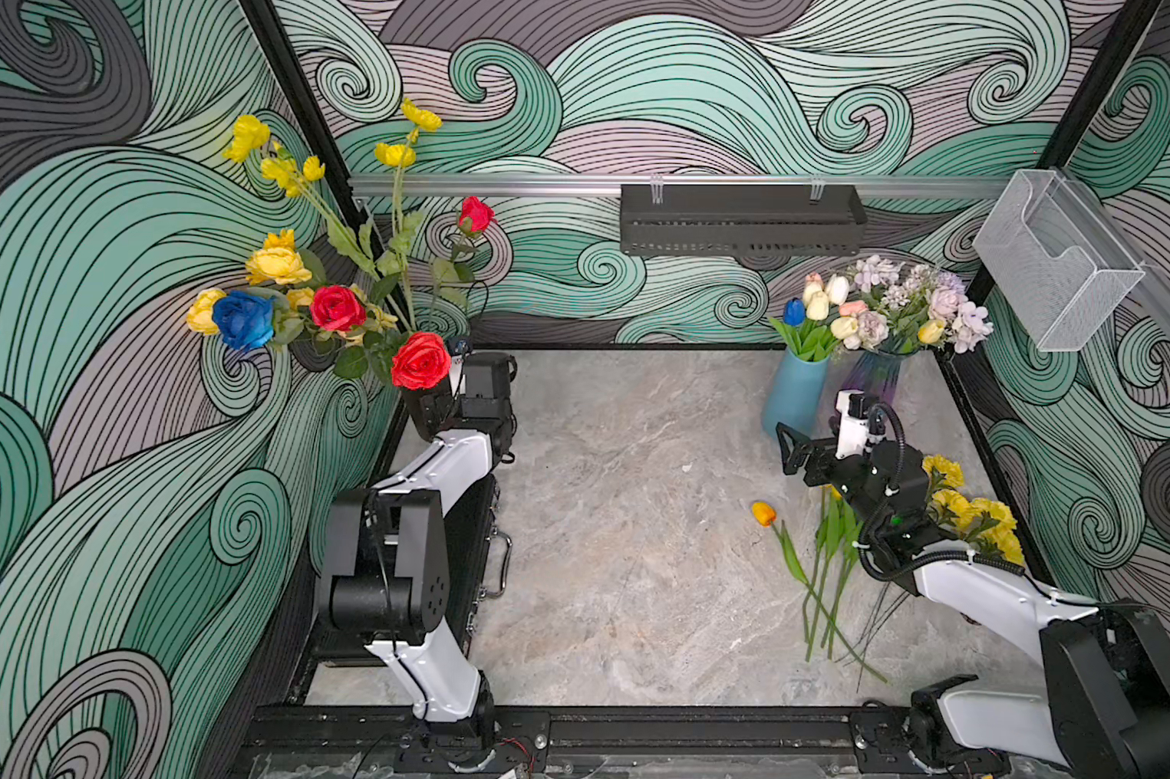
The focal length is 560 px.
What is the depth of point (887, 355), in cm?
92.9
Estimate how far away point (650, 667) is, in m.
0.817
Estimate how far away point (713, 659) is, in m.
0.824
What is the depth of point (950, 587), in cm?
58.1
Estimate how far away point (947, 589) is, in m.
0.585
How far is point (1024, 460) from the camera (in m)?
1.033
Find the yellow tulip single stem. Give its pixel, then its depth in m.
(831, 528), 0.942 m
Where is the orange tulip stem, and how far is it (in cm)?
(763, 514), 95.1 cm
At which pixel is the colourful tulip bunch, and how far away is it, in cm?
(823, 313), 86.0 cm
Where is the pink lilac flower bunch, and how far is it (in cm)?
(900, 305), 89.8 cm
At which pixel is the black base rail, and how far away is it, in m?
(891, 747), 0.737 m
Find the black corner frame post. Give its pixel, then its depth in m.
(977, 293), 1.142 m
